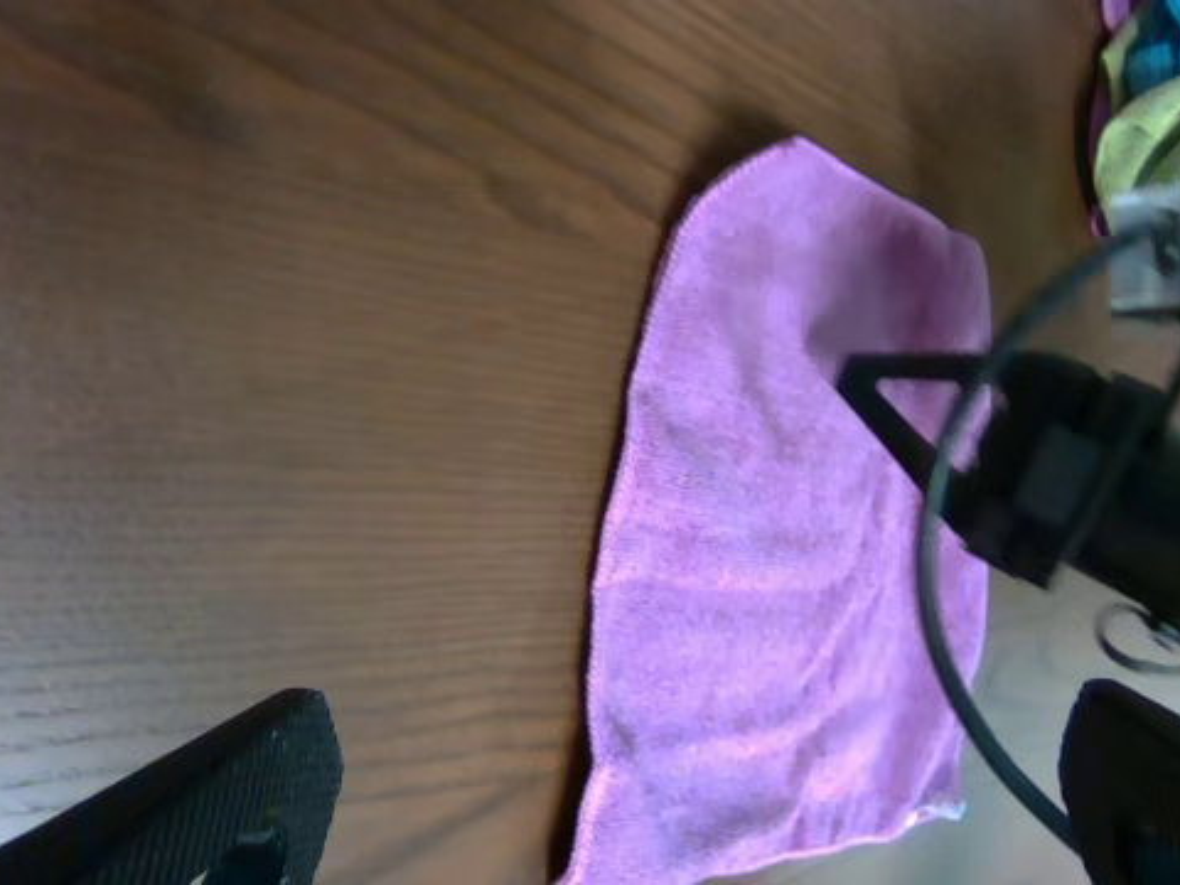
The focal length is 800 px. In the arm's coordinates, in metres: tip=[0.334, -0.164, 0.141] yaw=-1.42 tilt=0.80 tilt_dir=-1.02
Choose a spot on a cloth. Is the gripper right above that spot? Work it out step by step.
Cloth: pixel (773, 726)
Going straight down, the gripper lands at: (276, 499)
Gap right in the picture ≈ 0.194 m
Gap up in the picture ≈ -0.135 m
Picture right, in the arm's axes = (cos(yaw), sin(yaw)) = (cos(-1.42), sin(-1.42)) = (0.150, -0.989)
Picture up, in the arm's axes = (-sin(yaw), cos(yaw)) = (0.989, 0.150)
Move = gap right × picture right + gap up × picture up = 0.194 × (0.150, -0.989) + (-0.135) × (0.989, 0.150) = (-0.104, -0.212) m
Target = tip + move = (0.334, -0.164) + (-0.104, -0.212) = (0.230, -0.376) m
Distance to move = √((-0.104)² + (-0.212)²) = 0.236 m
Lined up (within 0.02 m)? 0.236 ≥ 0.02, so no
